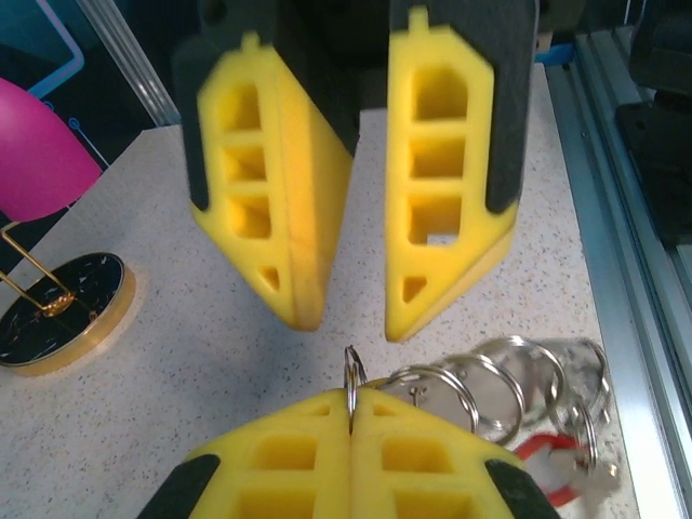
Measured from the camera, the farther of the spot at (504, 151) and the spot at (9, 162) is the spot at (9, 162).
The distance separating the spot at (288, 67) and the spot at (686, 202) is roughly 0.378 m.
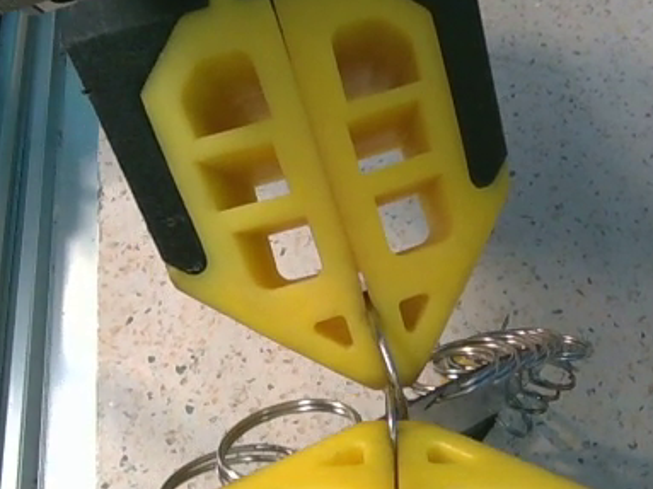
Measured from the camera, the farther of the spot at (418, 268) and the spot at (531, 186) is the spot at (531, 186).
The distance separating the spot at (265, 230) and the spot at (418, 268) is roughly 0.023 m.
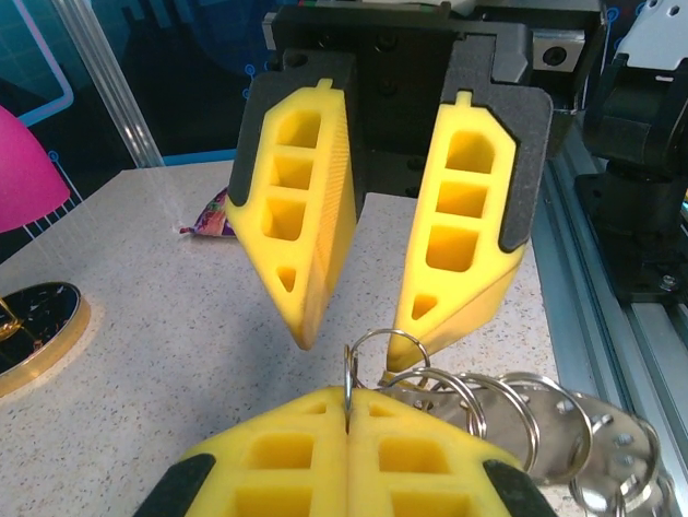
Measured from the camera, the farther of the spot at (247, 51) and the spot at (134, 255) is the spot at (247, 51).
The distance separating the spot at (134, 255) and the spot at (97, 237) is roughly 0.107 m.
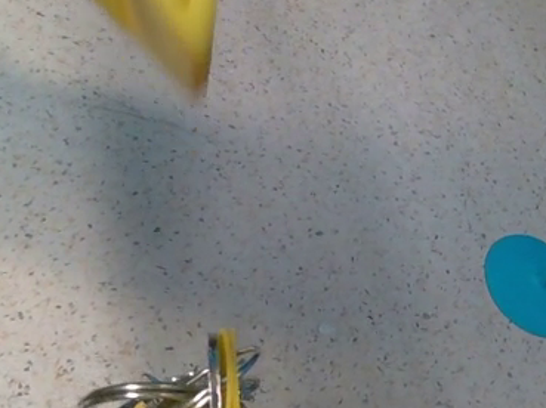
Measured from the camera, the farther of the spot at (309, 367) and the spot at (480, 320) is the spot at (480, 320).
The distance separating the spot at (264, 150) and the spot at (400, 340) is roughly 0.153 m.
